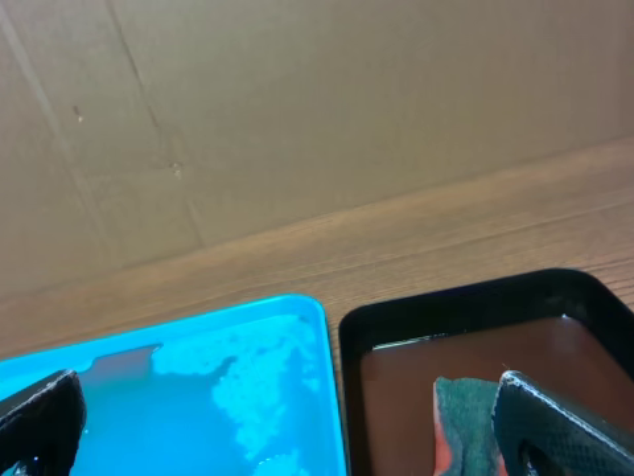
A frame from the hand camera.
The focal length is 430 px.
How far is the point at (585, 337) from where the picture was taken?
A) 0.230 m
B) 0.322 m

B) 0.322 m

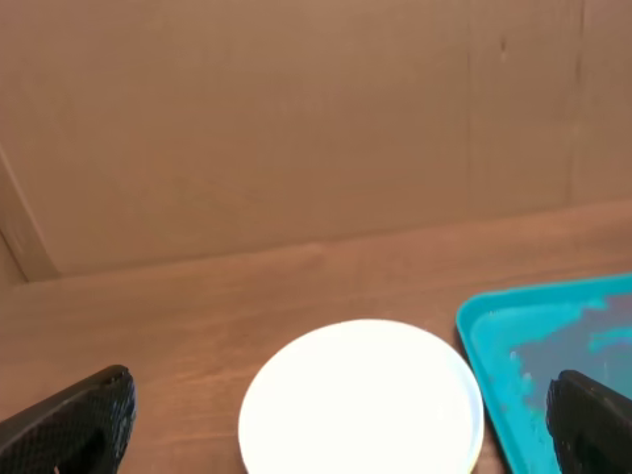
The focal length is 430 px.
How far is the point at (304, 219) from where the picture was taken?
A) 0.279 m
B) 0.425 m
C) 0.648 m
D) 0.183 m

C) 0.648 m

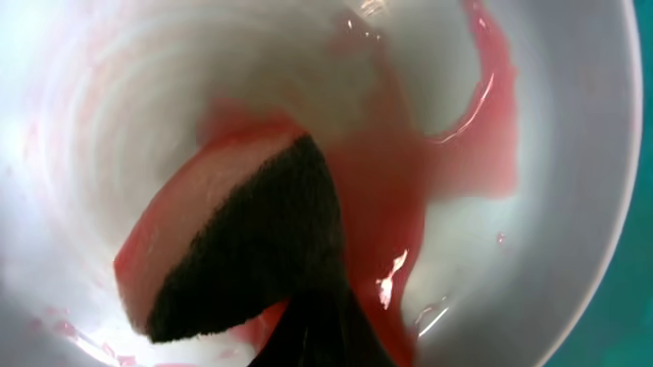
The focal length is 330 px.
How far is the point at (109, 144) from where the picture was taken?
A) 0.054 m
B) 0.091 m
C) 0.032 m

B) 0.091 m

